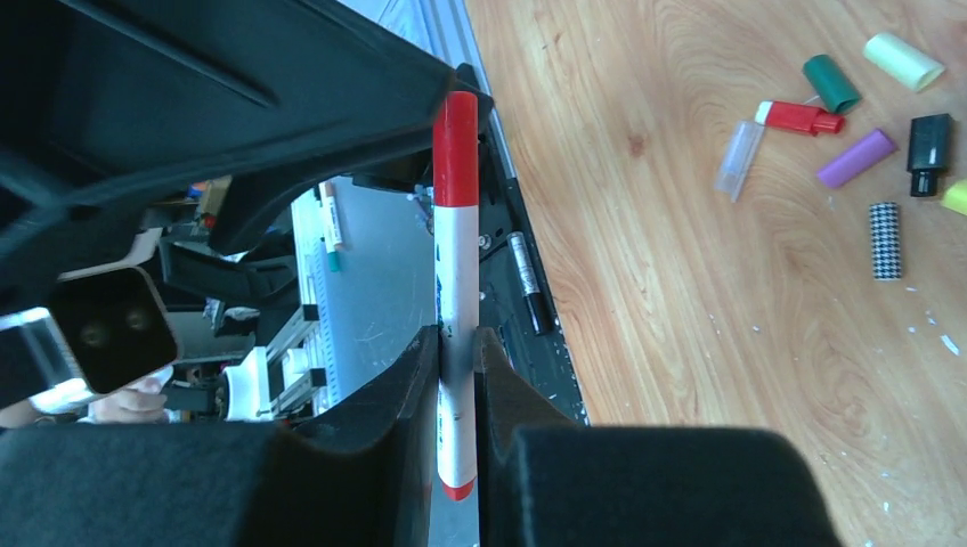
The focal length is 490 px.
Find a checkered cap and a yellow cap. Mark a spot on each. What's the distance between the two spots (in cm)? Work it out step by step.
Checkered cap: pixel (884, 211), depth ≈ 22.0 cm
Yellow cap: pixel (955, 198), depth ≈ 20.1 cm
Offset in the image plane ≈ 1.3 cm
Depth offset = 22.0 - 20.1 = 1.9 cm
Distance = sqrt(offset in the image plane^2 + depth offset^2) = sqrt(1.3^2 + 1.9^2) = 2.3 cm
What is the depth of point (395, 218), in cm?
61.8
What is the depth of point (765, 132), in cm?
27.0
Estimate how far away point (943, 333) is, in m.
0.210
